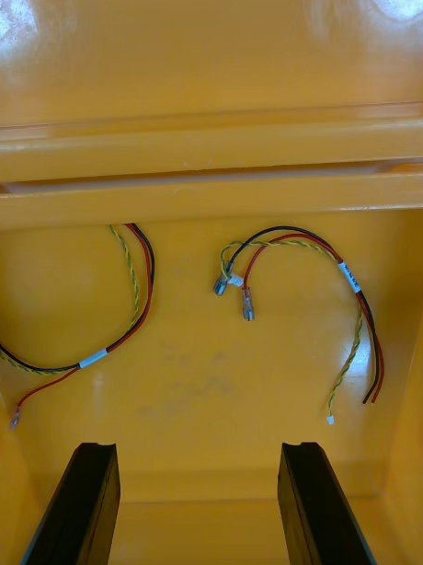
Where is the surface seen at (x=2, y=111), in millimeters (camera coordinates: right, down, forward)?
(-110, -90, 184)

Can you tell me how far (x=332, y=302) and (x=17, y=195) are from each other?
190 millimetres

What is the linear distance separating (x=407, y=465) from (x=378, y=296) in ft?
0.466

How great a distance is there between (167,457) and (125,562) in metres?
0.084

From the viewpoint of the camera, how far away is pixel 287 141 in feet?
0.447

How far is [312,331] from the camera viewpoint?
248 mm

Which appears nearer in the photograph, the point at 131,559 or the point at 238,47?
the point at 238,47

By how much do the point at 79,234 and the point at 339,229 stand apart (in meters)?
0.156

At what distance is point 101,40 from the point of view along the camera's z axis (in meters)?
0.173

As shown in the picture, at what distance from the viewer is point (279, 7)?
171 mm

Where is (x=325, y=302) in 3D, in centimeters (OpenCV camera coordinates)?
(7.4, 1.3, 23.9)

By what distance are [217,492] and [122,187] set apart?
0.281m

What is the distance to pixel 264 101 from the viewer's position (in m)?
0.188

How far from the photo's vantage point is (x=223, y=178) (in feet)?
0.466

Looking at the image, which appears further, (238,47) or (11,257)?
(11,257)

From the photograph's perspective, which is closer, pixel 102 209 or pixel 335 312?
pixel 102 209

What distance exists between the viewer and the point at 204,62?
0.179m

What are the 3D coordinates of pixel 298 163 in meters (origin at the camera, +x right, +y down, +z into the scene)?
(0.033, -0.046, 0.140)

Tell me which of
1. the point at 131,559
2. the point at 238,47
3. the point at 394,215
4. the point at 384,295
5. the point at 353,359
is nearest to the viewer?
the point at 238,47

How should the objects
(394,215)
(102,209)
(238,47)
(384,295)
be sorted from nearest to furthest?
(102,209) < (238,47) < (394,215) < (384,295)

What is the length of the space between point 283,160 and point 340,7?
9.7 cm

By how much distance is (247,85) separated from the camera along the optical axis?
0.604ft

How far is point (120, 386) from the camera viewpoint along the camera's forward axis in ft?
0.859
